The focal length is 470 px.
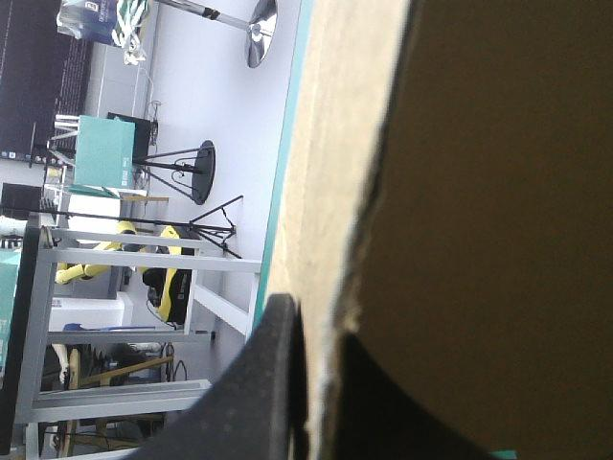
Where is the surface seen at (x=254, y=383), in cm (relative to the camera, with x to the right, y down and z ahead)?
(-0.8, 2.9, 7.8)

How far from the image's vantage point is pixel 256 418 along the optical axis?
6.7cm

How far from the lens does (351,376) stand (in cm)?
8.1

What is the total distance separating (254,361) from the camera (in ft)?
0.281

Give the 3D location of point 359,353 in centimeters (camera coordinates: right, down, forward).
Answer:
(1.1, 2.7, 8.8)

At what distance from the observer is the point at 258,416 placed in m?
0.068

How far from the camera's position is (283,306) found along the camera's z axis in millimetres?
108

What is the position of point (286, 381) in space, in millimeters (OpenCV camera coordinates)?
(-3, 30, 80)

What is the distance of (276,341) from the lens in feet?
0.302

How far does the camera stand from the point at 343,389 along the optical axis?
77mm

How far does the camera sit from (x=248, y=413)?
69 millimetres

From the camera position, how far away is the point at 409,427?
65 mm
